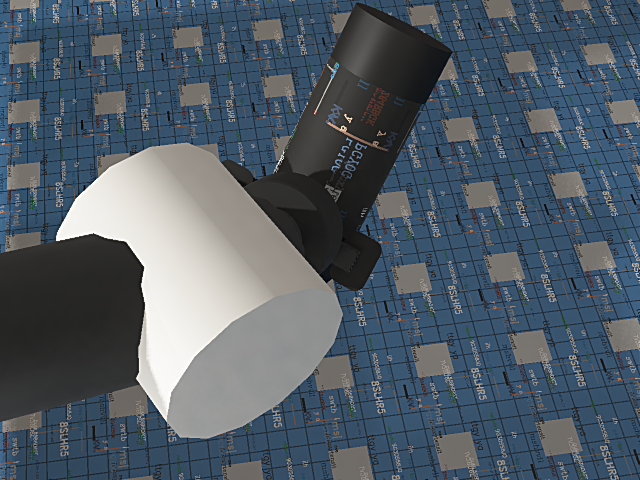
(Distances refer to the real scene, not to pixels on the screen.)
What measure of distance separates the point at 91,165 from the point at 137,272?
1654mm

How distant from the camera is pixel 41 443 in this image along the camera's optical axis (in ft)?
5.82

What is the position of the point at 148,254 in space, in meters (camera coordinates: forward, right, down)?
(0.536, -0.085, 0.007)

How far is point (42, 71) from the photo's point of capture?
7.526 ft

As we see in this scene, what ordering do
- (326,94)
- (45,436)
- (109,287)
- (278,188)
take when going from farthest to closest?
(45,436) → (326,94) → (278,188) → (109,287)

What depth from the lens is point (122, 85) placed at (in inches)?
89.49

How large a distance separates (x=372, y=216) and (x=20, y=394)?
5.181 ft

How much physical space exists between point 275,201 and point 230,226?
16.1 cm

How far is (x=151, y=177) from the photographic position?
0.56 meters

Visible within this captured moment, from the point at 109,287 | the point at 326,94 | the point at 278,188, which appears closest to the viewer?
the point at 109,287

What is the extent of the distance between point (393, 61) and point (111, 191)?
25.3 centimetres

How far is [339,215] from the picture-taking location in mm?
733

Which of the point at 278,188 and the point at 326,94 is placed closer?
the point at 278,188

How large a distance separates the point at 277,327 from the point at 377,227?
152.7 cm

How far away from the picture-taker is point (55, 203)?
81.83 inches

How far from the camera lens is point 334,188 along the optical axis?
0.76m

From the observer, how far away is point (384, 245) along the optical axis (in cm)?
203.2

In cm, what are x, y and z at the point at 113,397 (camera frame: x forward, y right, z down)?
(182.8, -34.7, 26.5)

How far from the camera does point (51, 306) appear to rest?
0.52 meters

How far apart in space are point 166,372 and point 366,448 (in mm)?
1299

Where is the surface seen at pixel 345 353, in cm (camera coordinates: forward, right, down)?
(188.8, 4.4, 19.7)

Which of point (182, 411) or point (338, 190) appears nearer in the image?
point (182, 411)

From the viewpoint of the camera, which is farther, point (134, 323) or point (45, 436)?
point (45, 436)
